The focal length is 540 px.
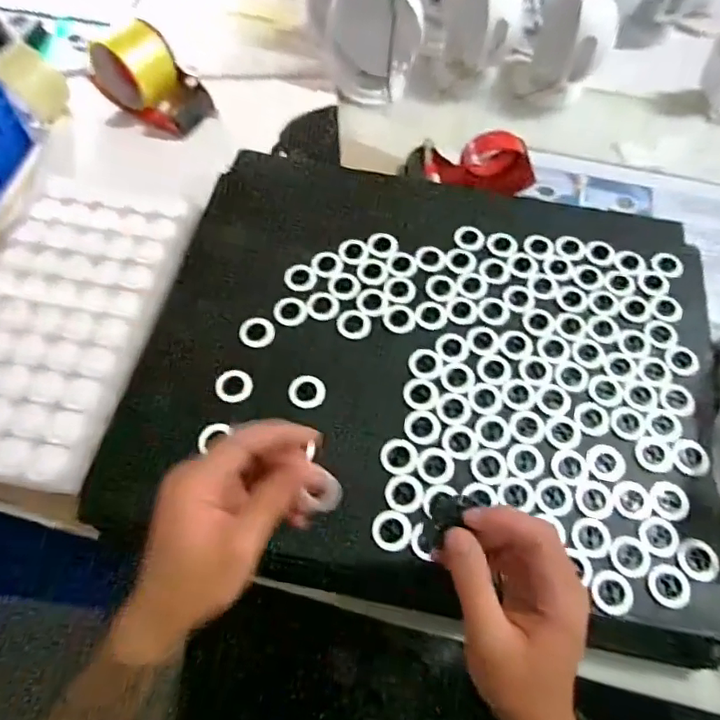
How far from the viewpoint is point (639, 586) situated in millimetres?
389

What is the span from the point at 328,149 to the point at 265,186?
129 millimetres

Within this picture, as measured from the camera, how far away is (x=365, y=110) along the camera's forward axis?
69.8 cm

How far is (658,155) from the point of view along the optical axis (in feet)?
2.227

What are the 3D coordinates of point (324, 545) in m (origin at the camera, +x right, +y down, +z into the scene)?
(-0.030, 0.155, 0.455)

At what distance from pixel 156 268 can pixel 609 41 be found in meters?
0.605

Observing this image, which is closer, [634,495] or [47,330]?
[634,495]

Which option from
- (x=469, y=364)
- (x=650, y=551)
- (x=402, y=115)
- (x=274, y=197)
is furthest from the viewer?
(x=402, y=115)

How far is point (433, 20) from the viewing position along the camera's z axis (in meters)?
0.775

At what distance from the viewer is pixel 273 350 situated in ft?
1.544

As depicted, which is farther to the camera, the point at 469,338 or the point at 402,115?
the point at 402,115

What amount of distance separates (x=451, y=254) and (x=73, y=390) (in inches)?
14.14

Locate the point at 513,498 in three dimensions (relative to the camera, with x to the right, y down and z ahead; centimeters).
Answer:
(11.8, 10.7, 41.7)

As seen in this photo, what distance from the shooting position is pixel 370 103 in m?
0.702

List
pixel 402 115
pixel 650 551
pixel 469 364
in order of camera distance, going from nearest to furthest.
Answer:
pixel 650 551, pixel 469 364, pixel 402 115

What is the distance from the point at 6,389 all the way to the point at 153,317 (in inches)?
5.21

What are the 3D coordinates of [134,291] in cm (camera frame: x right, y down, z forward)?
(-21.0, -6.4, 50.7)

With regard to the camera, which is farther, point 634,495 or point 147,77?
point 147,77

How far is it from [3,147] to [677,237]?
0.767 meters

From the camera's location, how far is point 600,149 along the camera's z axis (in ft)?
2.281

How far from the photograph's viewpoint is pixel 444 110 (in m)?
0.714

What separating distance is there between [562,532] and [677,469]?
110 mm

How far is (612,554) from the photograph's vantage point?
0.399 m
